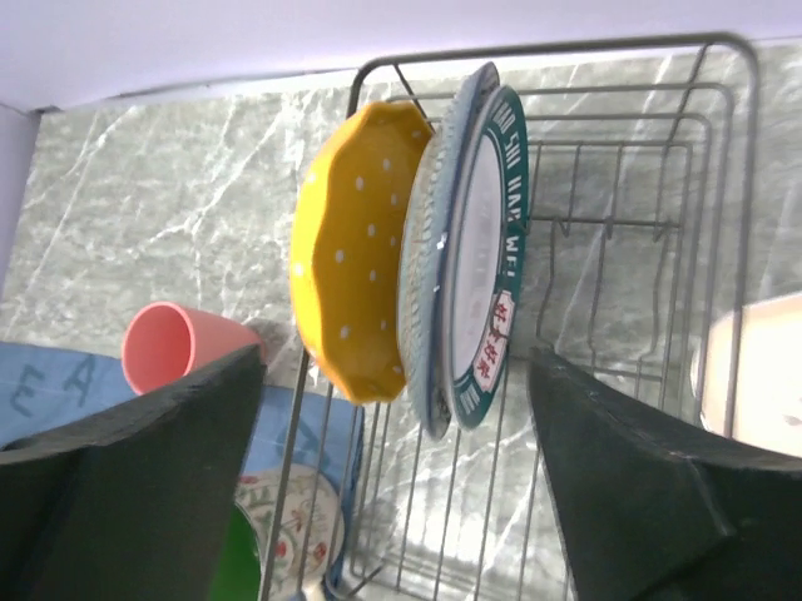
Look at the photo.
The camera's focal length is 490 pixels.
Prompt: Should a person facing the camera turn right to look at the rack @ <642, 149>?
(1) yes
(2) no
Response: (2)

Prompt: Moving sideways at a steady speed, the pink cup would exit the picture quickest by heading which way, right or left?
(1) left
(2) right
Response: (1)

Prompt: Is there more horizontal room between the rack @ <642, 149> and the right edge of the photo than between it and the left edge?
(1) no
(2) yes
Response: (1)

